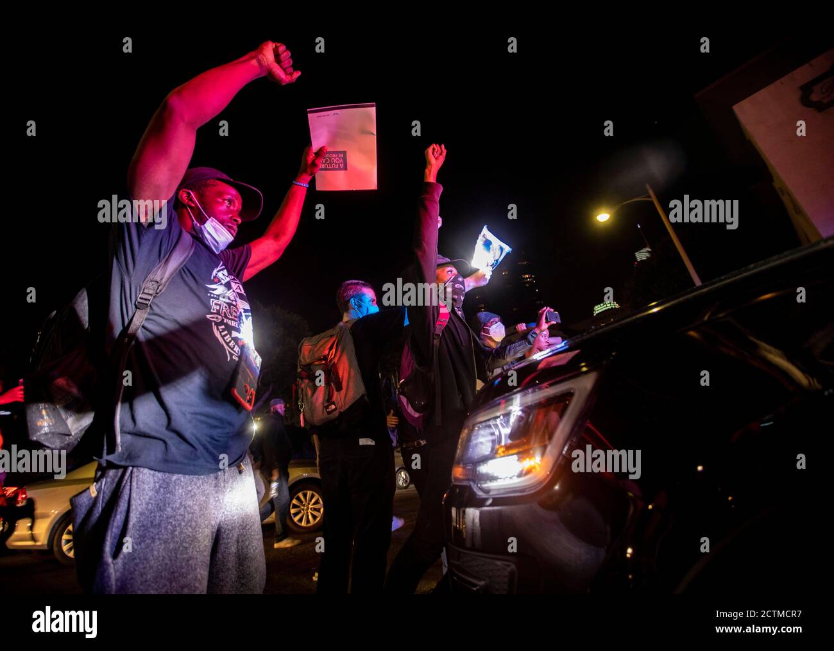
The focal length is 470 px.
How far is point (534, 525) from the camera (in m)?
0.771
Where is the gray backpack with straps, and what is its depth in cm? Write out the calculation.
Location: (85, 361)
Endpoints: (33, 442), (180, 230)
Apparent size = sqrt((180 - 33)**2 + (442 - 230)**2) = 258 px
Physical size ~ 49.4 cm
Depth = focal length * physical size / apparent size = 470 * 49.4 / 258 = 90.0 cm
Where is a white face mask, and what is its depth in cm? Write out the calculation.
Location: (210, 230)
Endpoints: (191, 192), (224, 248)
Apparent size = sqrt((224 - 191)**2 + (248 - 192)**2) = 65 px
Physical size ~ 16.0 cm
Depth = focal length * physical size / apparent size = 470 * 16.0 / 65 = 115.7 cm
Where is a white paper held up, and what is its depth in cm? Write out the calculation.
Location: (345, 146)
Endpoints: (340, 105), (350, 189)
Apparent size = sqrt((350 - 340)**2 + (189 - 105)**2) = 85 px
Physical size ~ 30.4 cm
Depth = focal length * physical size / apparent size = 470 * 30.4 / 85 = 168.1 cm
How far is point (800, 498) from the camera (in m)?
0.659
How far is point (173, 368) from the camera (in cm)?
93.8
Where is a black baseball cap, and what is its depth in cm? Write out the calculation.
Location: (240, 186)
Endpoints: (186, 170), (263, 206)
Apparent size = sqrt((263 - 186)**2 + (206 - 170)**2) = 85 px
Physical size ~ 24.1 cm
Depth = focal length * physical size / apparent size = 470 * 24.1 / 85 = 133.3 cm
